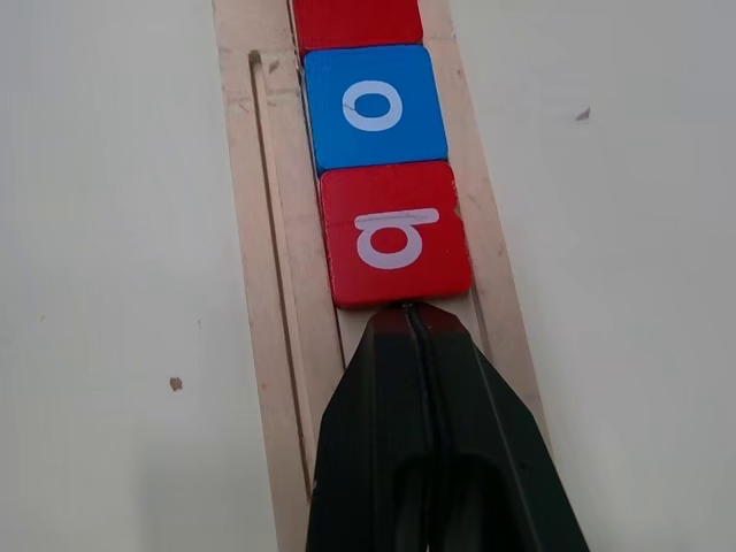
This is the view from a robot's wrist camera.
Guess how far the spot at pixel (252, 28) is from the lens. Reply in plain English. The spot at pixel (252, 28) lies at roughly 12cm from the camera.
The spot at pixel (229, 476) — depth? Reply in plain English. The distance between the lens and the spot at pixel (229, 476) is 12cm.
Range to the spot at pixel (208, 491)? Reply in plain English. Seen from the camera, the spot at pixel (208, 491) lies at a depth of 12cm.
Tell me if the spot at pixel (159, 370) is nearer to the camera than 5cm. no
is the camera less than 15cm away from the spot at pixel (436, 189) yes
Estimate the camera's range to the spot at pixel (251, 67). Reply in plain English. Relative to the camera, the spot at pixel (251, 67) sits at a depth of 12cm.
